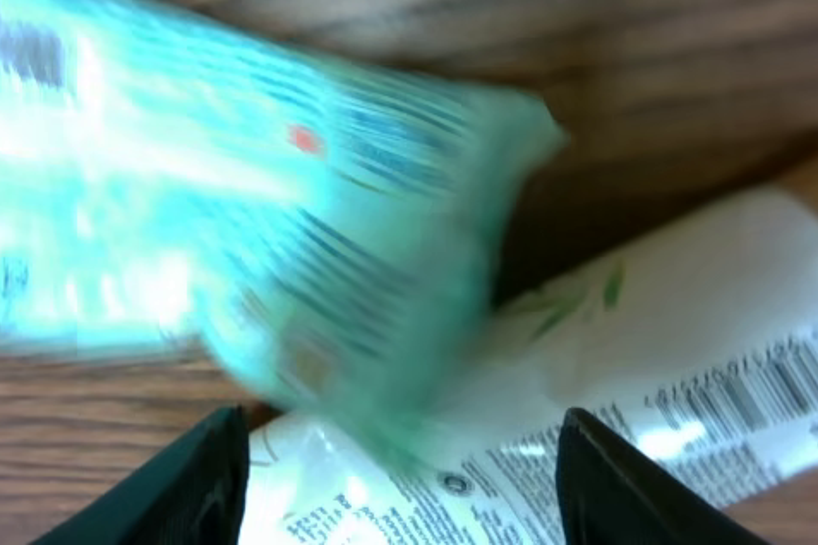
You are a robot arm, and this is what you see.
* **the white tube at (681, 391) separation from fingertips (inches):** 2.1
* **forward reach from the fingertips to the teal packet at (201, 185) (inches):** 1.8
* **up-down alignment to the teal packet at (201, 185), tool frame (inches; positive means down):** -1.2
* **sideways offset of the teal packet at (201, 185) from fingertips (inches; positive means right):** -1.8
